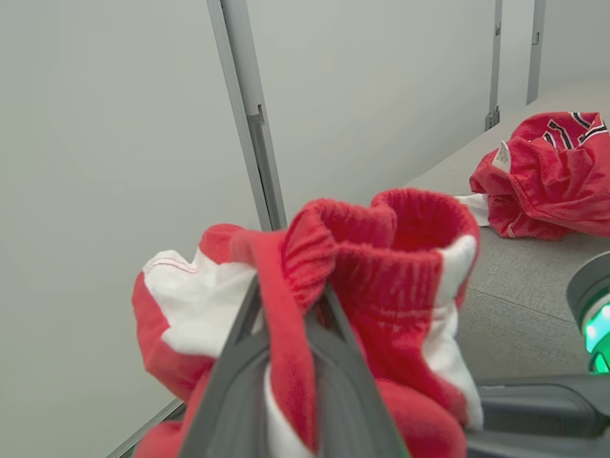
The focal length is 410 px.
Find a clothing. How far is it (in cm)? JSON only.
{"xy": [562, 183], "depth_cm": 41.0}
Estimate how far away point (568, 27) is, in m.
1.232
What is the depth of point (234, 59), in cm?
67.5
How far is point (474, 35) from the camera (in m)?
1.268
